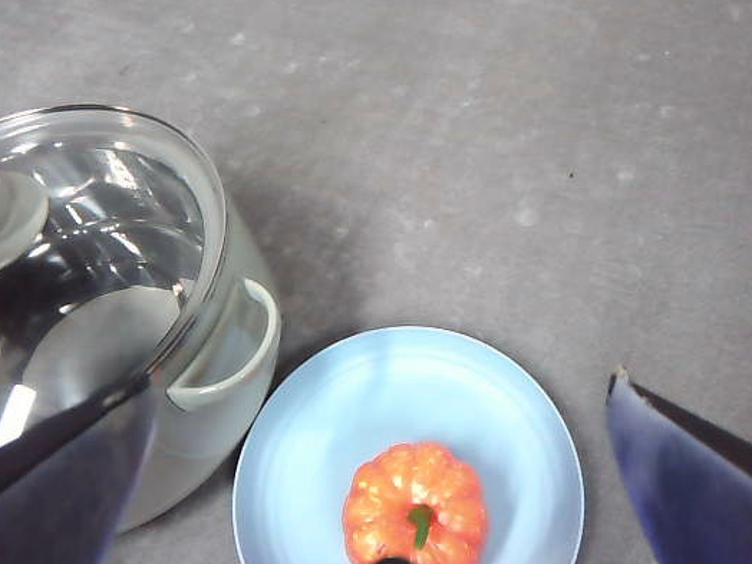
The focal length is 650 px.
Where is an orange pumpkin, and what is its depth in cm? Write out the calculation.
Location: (415, 508)
Opposite edges: (351, 492), (487, 528)
Span in pixels = √((487 - 351)² + (528 - 492)²) = 141 px
True span ≈ 7.2 cm
Depth = focal length · true span / span in pixels = 650 · 7.2 / 141 = 33.2 cm
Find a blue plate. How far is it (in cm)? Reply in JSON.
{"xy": [386, 386], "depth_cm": 42.8}
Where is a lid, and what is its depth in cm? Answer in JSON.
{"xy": [73, 293], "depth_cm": 47.0}
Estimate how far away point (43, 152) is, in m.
0.41
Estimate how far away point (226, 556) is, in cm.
38.4
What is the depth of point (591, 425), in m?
0.40
